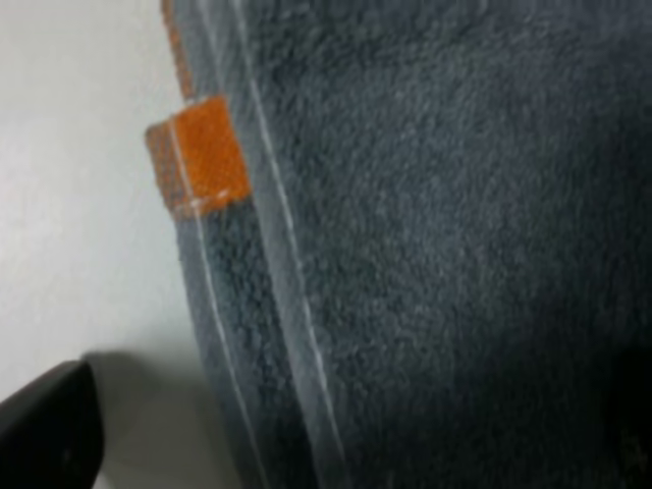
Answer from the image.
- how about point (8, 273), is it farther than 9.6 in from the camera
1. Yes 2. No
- 2. No
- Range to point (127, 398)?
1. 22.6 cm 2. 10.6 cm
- 2. 10.6 cm
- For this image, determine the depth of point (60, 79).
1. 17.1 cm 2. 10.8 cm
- 2. 10.8 cm
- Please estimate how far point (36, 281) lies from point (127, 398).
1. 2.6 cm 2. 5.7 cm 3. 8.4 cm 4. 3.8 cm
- 1. 2.6 cm
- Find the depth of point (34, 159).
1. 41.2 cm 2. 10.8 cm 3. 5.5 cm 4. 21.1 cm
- 2. 10.8 cm
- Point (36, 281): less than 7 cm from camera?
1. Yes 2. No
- 2. No
